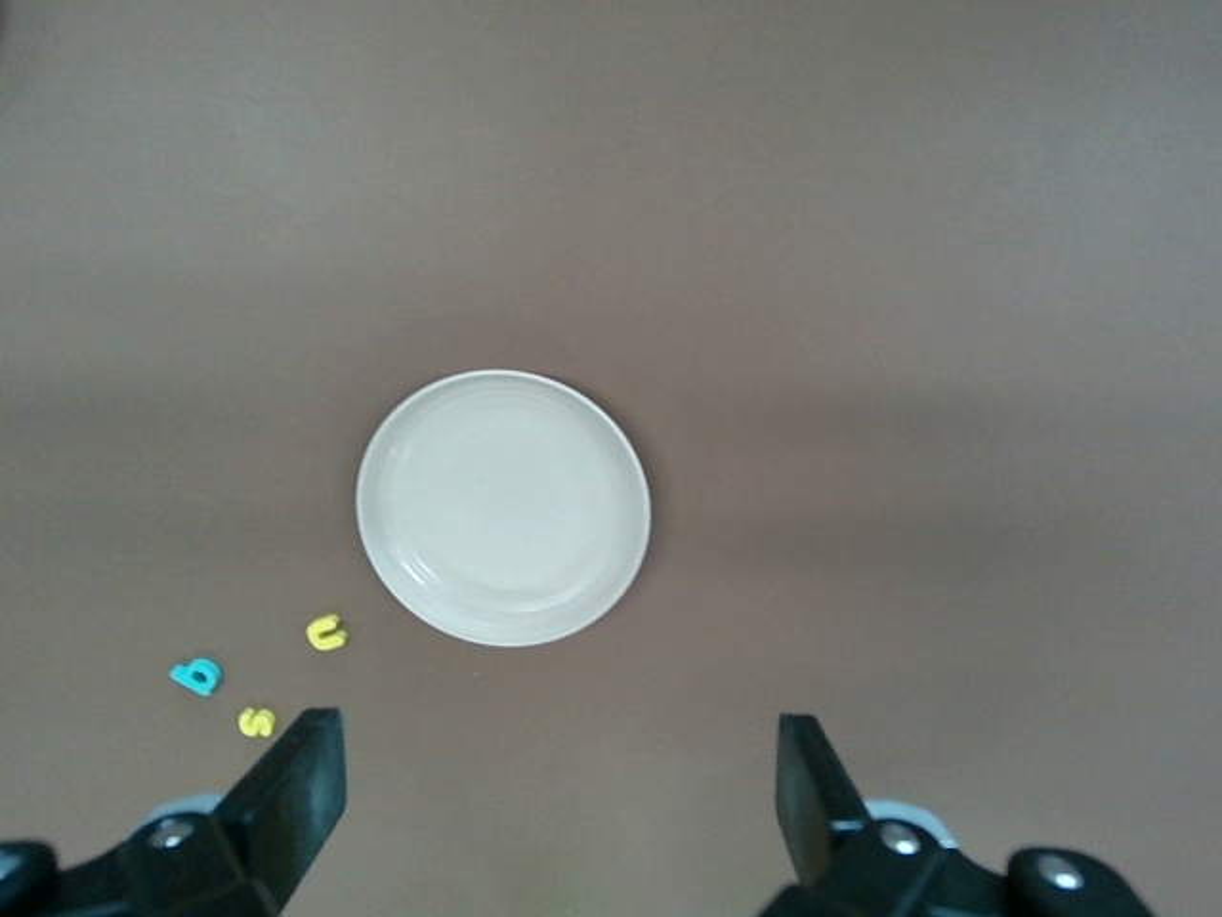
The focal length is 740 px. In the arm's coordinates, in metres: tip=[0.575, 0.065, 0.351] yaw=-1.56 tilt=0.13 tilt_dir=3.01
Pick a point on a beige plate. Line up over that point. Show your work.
Beige plate: pixel (506, 505)
Where the gripper would land: (602, 429)
Error right in the picture: about -0.069 m
Error up in the picture: about -0.057 m
Picture right, in the arm's axes = (cos(yaw), sin(yaw)) = (cos(-1.56), sin(-1.56)) = (0.011, -1.000)
Picture up, in the arm's axes = (-sin(yaw), cos(yaw)) = (1.000, 0.011)
Move = error right * picture right + error up * picture up = -0.069 * (0.011, -1.000) + (-0.057) * (1.000, 0.011) = (-0.058, 0.068) m
Goal = tip + move = (0.575, 0.065) + (-0.058, 0.068) = (0.517, 0.133) m
Length of the move = sqrt((-0.058)^2 + 0.068^2) = 0.089 m
Lined up to begin with (within 0.02 m)? 0.089 >= 0.02, so no
